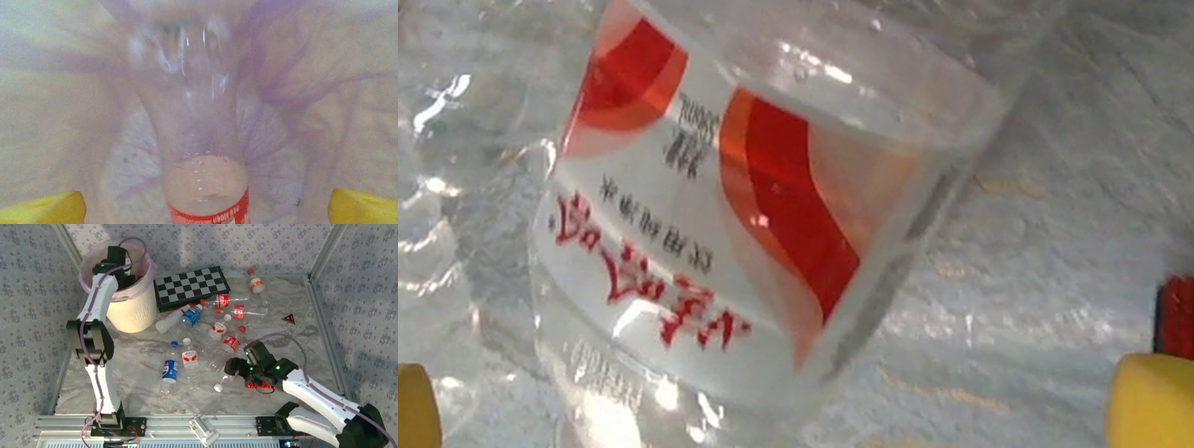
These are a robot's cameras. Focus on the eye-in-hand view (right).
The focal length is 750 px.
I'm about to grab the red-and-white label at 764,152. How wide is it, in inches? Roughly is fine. 2 in
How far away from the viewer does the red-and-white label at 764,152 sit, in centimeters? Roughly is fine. 10 cm
